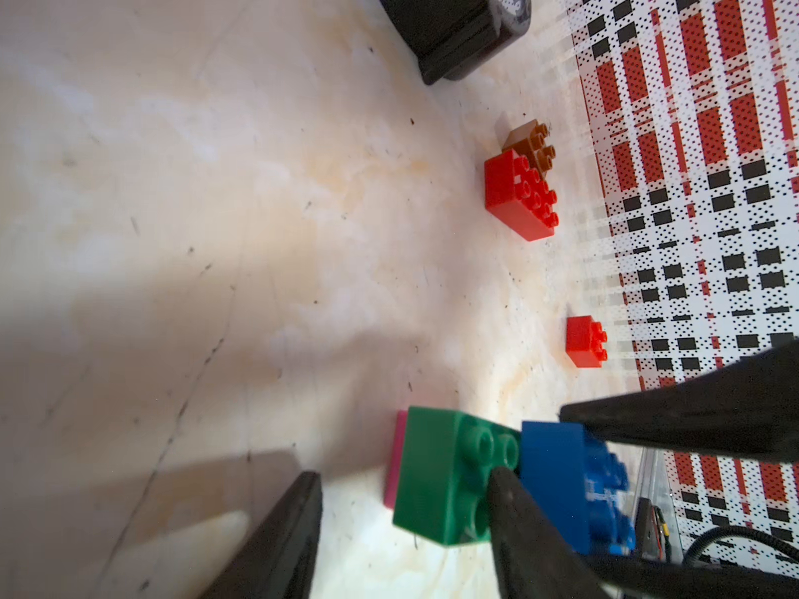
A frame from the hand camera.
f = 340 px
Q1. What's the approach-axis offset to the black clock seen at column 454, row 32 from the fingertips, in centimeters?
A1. approx. 13.1 centimeters

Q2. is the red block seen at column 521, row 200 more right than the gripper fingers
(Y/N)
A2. Y

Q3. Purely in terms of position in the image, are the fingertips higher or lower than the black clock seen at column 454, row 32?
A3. lower

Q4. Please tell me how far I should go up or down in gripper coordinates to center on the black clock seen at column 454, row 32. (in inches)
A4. up 4.7 inches

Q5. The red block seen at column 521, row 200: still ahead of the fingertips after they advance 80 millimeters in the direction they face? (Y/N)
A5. Y

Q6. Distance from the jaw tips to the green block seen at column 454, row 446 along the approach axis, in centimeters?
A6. approx. 0.5 centimeters

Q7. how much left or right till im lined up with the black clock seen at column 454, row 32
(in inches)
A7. right 1.0 inches

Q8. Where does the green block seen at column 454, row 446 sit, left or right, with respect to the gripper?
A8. right

